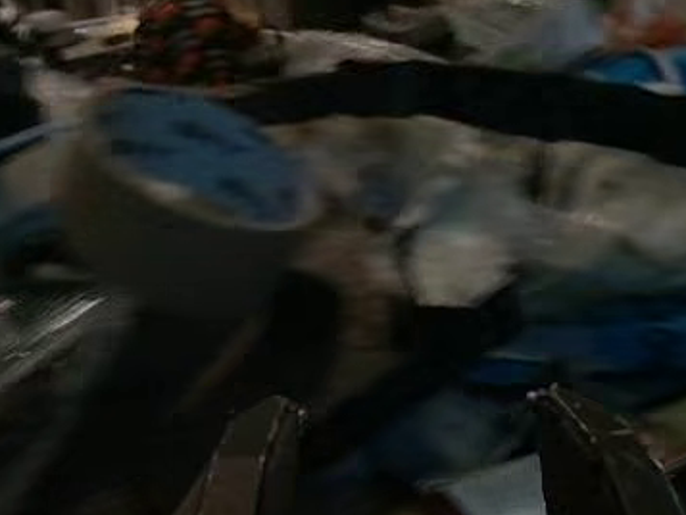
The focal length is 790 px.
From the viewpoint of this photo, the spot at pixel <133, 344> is 25.2 centimetres away.
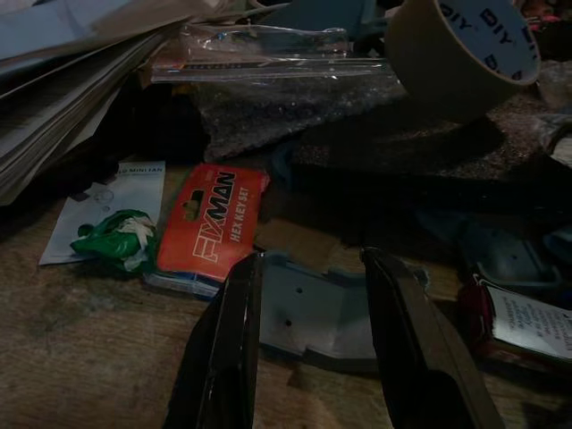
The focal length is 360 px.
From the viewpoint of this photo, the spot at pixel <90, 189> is 20.2 centimetres away.
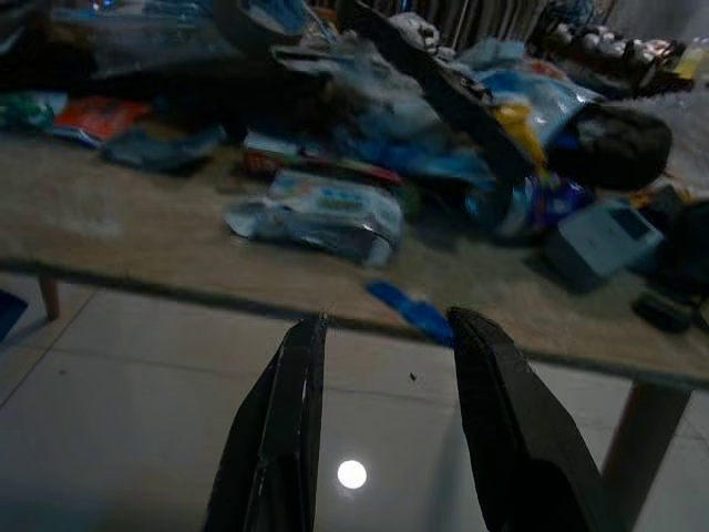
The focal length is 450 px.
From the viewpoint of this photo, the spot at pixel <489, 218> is 33.2 centimetres away.
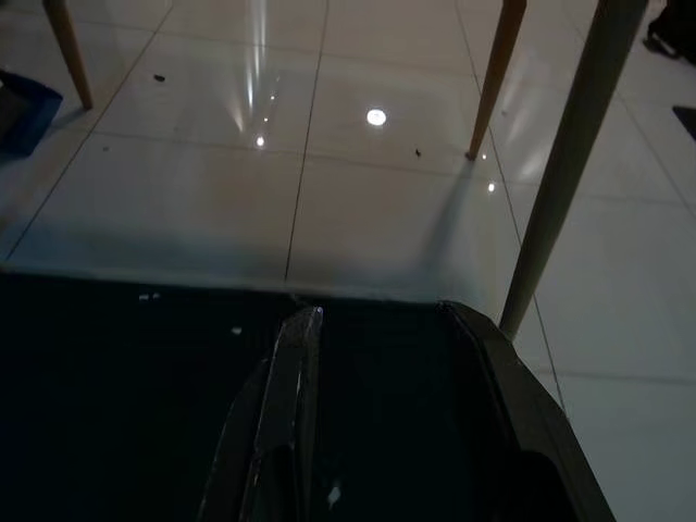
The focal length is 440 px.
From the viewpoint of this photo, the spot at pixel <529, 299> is 78.0 centimetres away.
